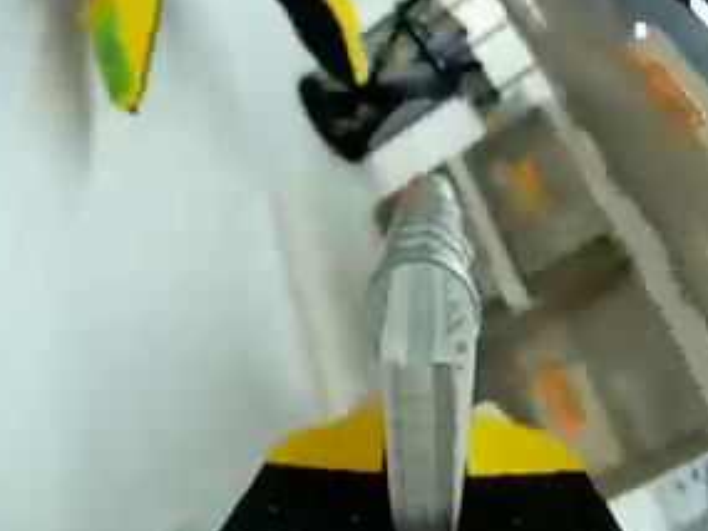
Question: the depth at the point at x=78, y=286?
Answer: 14.6 centimeters.

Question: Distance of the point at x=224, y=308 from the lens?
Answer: 20.1 centimeters.

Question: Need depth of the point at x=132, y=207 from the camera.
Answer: 18.1 centimeters.

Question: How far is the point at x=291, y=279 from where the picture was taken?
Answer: 25.1 centimeters.

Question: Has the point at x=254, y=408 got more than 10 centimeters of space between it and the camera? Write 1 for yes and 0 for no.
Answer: 1

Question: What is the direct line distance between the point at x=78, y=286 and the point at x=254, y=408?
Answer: 7.6 centimeters.

